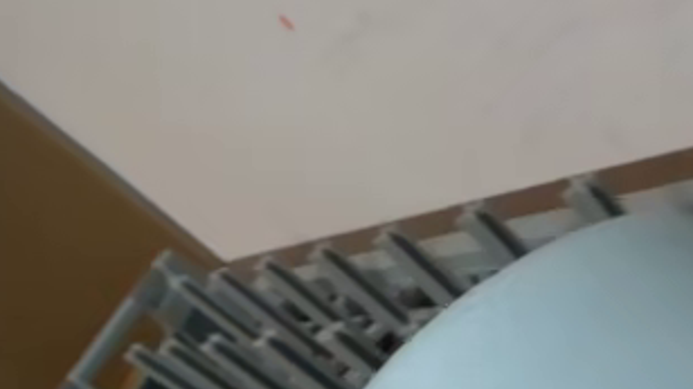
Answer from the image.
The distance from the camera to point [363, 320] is 43.5 cm.
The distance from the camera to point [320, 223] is 60.8 cm.
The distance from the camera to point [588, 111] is 37.7 cm.
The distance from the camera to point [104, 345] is 50.4 cm.
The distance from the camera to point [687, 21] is 31.0 cm.
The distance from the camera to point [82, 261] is 69.1 cm.
